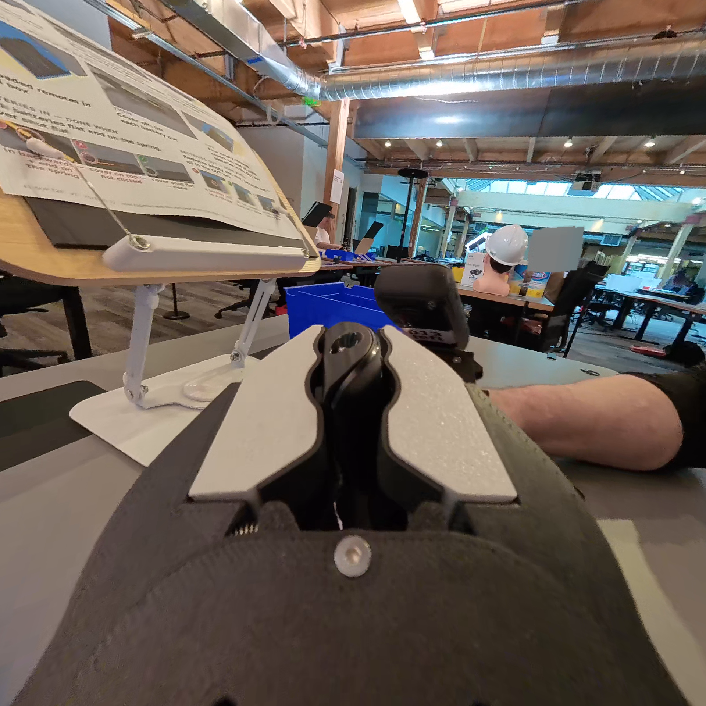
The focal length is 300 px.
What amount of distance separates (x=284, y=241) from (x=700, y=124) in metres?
4.734

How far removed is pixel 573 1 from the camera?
2.283m

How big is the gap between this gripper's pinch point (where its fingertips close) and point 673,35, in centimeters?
465.4

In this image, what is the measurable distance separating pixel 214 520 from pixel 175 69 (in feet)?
24.621

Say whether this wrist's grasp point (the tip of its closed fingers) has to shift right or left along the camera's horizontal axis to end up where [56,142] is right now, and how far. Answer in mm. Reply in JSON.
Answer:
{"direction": "left", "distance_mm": 215}

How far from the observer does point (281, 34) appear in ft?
12.184

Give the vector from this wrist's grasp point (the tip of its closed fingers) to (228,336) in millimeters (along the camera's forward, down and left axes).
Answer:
(417, -21, 237)

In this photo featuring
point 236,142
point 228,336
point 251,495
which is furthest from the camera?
point 228,336

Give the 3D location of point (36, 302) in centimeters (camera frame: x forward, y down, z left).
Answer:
(141.9, -24.4, 151.8)

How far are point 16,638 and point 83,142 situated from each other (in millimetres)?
317

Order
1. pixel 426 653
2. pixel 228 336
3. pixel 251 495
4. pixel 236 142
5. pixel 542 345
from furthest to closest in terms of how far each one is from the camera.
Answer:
pixel 542 345, pixel 228 336, pixel 236 142, pixel 251 495, pixel 426 653

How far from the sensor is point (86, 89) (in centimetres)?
25.2

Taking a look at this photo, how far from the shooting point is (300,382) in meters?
0.092

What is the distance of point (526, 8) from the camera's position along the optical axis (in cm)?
240.1

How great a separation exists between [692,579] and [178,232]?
48.3cm

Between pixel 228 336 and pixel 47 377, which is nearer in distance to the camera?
pixel 47 377

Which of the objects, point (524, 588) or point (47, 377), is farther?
point (47, 377)

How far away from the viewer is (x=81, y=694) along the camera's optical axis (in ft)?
0.120

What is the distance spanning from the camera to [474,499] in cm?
6.2

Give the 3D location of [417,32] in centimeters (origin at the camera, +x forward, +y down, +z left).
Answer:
(310.9, -336.7, -67.7)

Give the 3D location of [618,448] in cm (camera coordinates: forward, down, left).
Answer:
(30.1, 9.7, -27.0)

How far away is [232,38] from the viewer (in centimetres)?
288.1

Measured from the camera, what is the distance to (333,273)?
3.141 m

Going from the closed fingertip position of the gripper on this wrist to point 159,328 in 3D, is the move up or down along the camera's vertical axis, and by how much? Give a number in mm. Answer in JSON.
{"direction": "up", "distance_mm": 212}

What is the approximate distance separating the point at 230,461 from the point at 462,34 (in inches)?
195.12

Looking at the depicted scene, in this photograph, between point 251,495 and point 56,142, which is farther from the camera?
point 56,142
